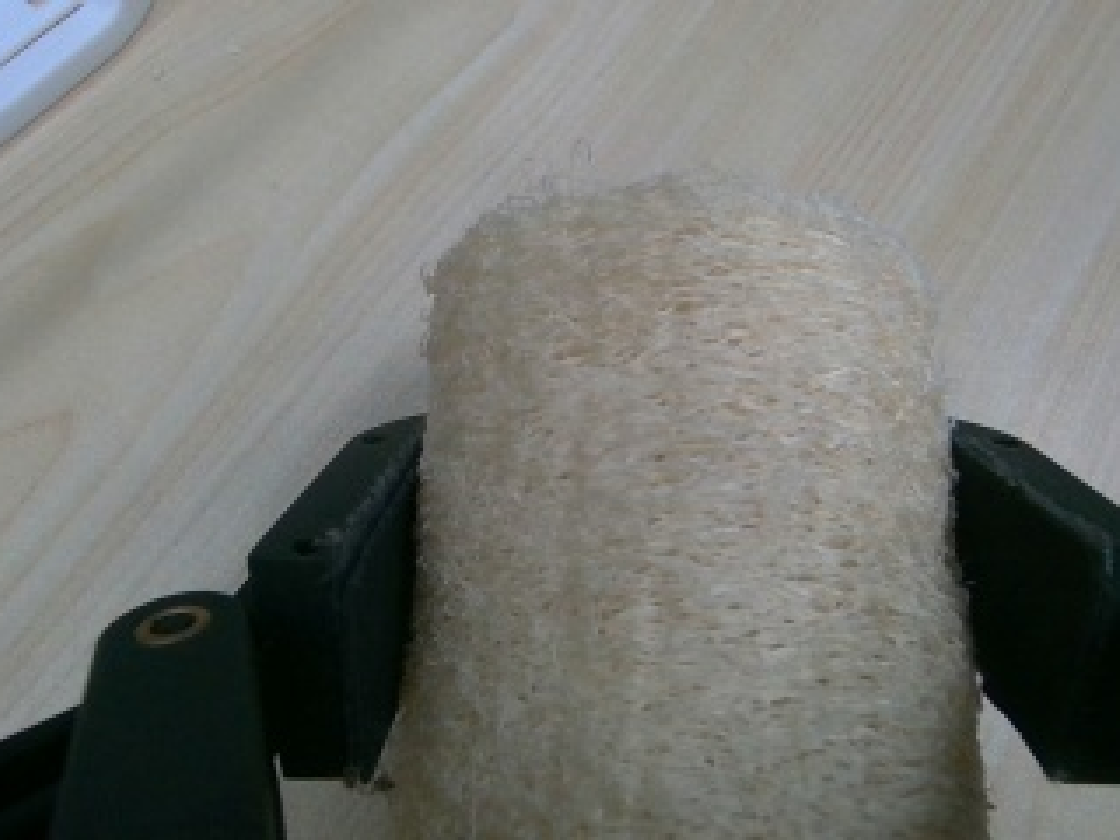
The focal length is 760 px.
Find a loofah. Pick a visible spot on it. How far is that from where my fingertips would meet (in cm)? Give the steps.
Where the fingertips would meet: pixel (677, 470), depth ≈ 11.4 cm
Loofah: pixel (691, 666), depth ≈ 5.3 cm
Forward = object depth - fingertip depth = 5.3 - 11.4 = -6.1 cm
Right of the fingertips ≈ -0.4 cm
Down from the fingertips ≈ 1.0 cm
Straight-line distance = sqrt(forward^2 + right^2 + down^2) = sqrt((-6.1)^2 + (-0.4)^2 + 1.0^2) = 6.2 cm
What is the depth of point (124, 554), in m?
0.117
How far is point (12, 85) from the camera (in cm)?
13.9
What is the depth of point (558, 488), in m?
0.059
